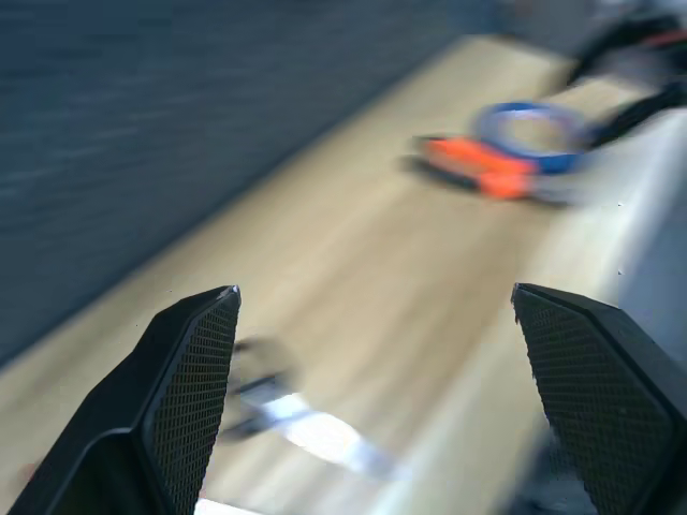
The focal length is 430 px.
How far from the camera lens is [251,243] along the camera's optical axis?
0.331 meters

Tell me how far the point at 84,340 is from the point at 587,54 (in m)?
0.469

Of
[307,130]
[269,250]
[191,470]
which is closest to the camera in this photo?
[191,470]

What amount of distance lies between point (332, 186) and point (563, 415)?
0.308 metres

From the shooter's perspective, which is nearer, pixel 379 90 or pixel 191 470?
pixel 191 470

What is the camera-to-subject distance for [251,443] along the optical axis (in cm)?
24.9

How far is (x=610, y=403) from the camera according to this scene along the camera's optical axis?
6.9 centimetres

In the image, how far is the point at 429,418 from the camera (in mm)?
261

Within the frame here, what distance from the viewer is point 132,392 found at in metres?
0.062

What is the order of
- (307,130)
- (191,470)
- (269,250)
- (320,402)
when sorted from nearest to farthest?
(191,470)
(320,402)
(269,250)
(307,130)

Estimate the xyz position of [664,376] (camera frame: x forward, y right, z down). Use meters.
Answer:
(0.063, 0.048, 0.018)

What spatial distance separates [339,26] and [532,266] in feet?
0.800

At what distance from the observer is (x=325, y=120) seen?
0.390 m

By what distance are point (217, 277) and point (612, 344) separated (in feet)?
0.915

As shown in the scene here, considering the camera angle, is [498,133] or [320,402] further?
[498,133]

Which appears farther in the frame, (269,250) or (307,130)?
(307,130)

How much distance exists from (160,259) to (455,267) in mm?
225

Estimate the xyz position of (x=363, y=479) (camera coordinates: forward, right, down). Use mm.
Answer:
(240, 12, 126)

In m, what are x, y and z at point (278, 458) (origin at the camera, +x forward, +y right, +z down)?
(0.245, -0.037, 0.117)

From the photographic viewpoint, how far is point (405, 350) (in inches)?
11.22

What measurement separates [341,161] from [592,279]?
0.230 m

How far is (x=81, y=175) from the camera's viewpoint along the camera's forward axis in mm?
240

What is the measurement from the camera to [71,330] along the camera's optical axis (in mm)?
288
